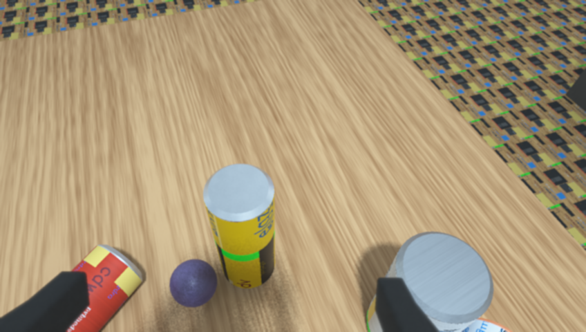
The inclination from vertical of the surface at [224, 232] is 0 degrees.
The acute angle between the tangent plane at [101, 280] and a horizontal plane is 29 degrees.
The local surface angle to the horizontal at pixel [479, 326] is 43 degrees.
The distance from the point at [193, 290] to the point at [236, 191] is 11.2 cm.
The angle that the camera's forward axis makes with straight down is 39 degrees.
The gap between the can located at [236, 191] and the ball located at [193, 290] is 0.7 cm.
